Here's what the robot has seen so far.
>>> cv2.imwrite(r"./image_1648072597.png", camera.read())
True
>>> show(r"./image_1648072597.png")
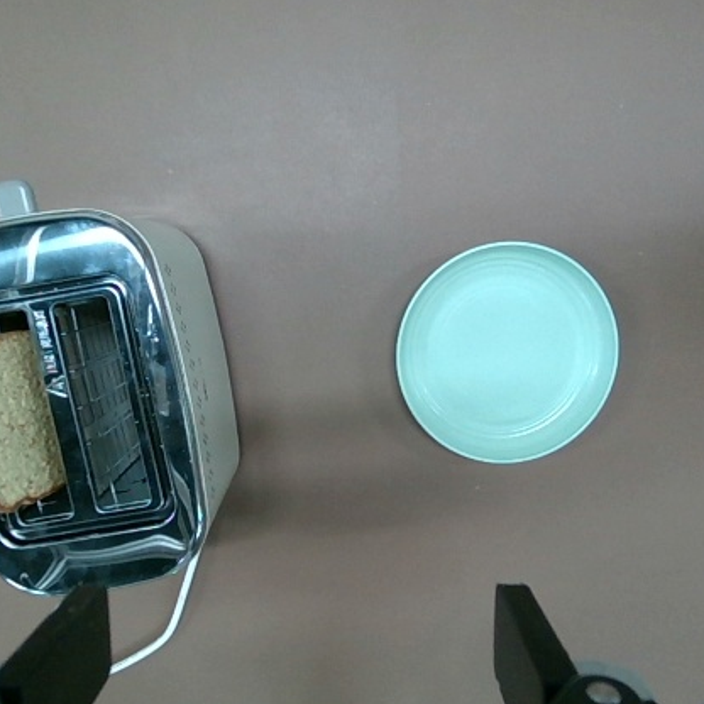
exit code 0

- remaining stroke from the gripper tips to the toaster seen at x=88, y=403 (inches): 10.4
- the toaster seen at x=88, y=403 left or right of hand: left
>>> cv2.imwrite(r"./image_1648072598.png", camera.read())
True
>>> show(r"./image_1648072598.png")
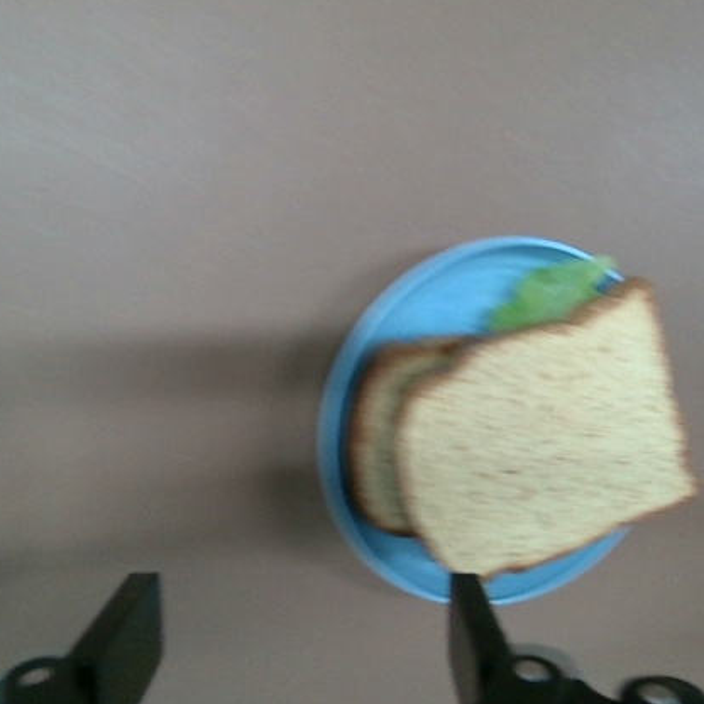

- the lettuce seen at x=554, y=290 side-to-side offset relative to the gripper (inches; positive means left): -4.5
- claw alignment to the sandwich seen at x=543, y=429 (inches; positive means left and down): -3.7, -0.7
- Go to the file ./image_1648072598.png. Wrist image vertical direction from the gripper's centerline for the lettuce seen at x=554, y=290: up
